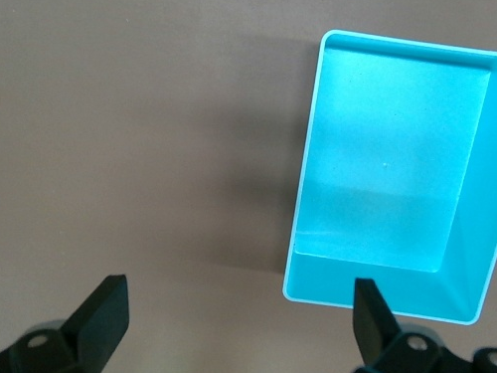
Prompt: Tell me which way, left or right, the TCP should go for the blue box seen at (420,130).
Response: Right.

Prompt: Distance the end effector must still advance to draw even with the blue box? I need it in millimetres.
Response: Approximately 359 mm.

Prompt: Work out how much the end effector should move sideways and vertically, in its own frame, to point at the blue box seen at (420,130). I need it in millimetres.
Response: Right 218 mm / up 41 mm.

